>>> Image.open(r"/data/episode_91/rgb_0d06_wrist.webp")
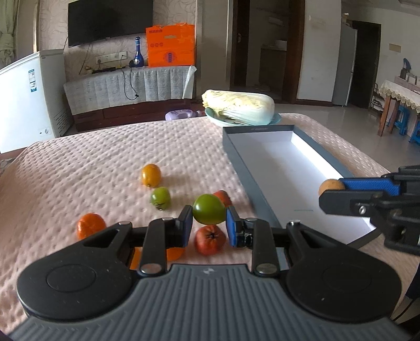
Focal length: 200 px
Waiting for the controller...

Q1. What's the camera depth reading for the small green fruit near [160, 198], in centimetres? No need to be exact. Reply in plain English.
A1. That's 25 cm.

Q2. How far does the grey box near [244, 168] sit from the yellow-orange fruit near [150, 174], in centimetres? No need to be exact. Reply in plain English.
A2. My estimate is 14 cm.

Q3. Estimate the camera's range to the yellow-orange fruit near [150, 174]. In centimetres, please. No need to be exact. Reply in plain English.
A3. It's about 28 cm away.

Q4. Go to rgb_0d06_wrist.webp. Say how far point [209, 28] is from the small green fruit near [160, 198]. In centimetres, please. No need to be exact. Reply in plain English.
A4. I'd say 210 cm.

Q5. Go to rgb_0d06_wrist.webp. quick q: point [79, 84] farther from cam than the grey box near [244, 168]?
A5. Yes

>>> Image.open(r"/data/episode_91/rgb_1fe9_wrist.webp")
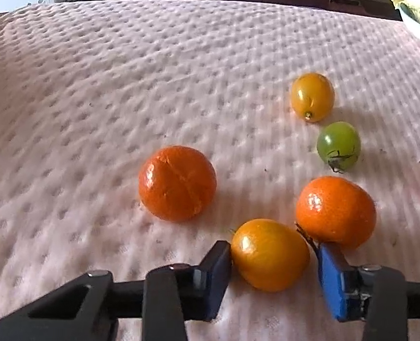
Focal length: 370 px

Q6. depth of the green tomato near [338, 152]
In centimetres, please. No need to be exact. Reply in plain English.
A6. Somewhere near 21 cm.

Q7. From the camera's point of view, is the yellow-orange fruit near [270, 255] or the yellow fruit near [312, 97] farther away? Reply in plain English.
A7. Farther: the yellow fruit

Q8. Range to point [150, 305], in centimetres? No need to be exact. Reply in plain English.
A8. 9 cm, roughly.

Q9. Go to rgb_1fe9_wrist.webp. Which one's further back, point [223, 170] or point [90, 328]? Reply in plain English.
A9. Point [223, 170] is farther.

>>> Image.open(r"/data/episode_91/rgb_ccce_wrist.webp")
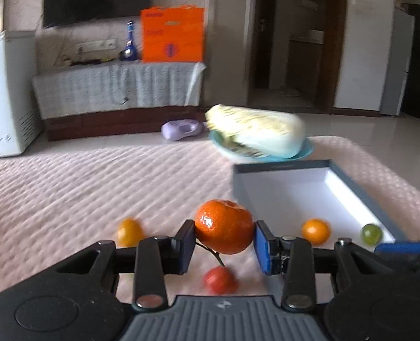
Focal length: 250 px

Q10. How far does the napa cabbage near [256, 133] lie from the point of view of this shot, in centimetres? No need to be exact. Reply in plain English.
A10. About 45 cm from the camera.

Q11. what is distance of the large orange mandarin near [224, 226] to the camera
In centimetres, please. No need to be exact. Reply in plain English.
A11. It's about 14 cm away.

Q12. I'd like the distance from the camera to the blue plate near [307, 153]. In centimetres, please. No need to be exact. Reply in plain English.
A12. It's about 45 cm away.

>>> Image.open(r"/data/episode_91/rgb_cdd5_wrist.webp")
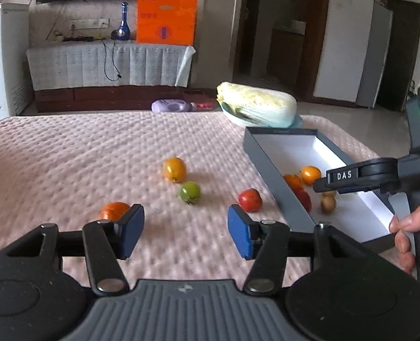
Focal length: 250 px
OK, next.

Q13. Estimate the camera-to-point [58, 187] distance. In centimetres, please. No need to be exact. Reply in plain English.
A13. About 31 cm.

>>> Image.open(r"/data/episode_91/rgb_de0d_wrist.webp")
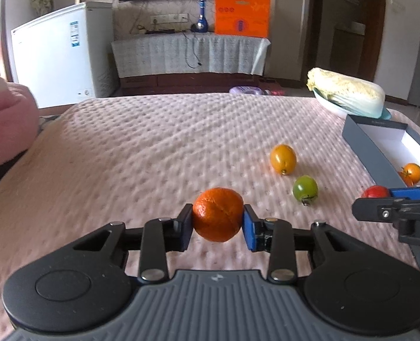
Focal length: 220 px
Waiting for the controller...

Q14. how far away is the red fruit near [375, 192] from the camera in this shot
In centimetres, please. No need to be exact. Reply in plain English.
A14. The camera is 15 cm from the red fruit near [375, 192].

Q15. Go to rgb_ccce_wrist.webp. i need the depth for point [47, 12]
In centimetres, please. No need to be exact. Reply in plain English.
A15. 140 cm.

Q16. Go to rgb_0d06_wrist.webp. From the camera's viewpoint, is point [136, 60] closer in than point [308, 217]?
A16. No

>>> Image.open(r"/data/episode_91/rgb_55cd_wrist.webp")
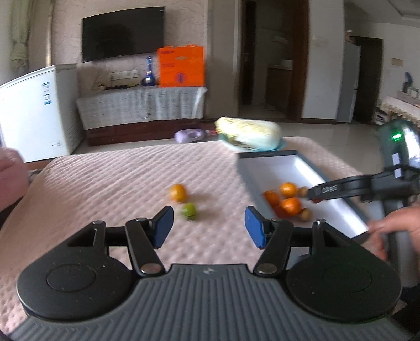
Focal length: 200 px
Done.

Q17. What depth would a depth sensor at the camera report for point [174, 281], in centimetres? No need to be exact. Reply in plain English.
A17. Point [174, 281] sits about 5 cm away.

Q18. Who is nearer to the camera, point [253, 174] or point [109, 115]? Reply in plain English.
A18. Point [253, 174] is closer to the camera.

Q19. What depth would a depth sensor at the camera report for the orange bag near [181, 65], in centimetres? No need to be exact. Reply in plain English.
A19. Maybe 157 cm.

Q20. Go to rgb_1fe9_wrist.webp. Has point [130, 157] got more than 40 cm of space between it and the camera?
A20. No

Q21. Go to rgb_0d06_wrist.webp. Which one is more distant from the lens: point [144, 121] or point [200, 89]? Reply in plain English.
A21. Point [200, 89] is the more distant one.

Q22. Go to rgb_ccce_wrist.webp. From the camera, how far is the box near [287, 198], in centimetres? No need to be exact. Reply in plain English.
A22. It's 36 cm away.

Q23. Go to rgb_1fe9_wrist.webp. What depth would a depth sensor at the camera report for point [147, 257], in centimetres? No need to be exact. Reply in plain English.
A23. The camera is 18 cm from point [147, 257].

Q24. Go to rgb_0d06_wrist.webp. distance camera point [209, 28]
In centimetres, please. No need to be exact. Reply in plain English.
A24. Approximately 173 cm.

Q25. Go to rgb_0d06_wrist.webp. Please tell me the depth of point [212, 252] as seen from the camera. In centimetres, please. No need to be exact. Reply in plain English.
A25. About 18 cm.

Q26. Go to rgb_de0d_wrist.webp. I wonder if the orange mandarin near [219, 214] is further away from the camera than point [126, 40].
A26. No

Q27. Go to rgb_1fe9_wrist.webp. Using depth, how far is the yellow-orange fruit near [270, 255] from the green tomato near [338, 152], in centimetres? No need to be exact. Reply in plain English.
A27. Around 9 cm.

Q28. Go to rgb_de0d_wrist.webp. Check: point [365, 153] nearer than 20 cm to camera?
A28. No

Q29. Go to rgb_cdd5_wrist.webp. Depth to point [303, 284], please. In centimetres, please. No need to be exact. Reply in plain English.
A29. That's 6 cm.

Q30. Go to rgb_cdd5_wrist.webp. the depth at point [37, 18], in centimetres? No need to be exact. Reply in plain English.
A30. 146 cm.

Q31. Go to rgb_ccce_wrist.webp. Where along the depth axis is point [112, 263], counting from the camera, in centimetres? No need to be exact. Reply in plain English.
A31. Roughly 9 cm.

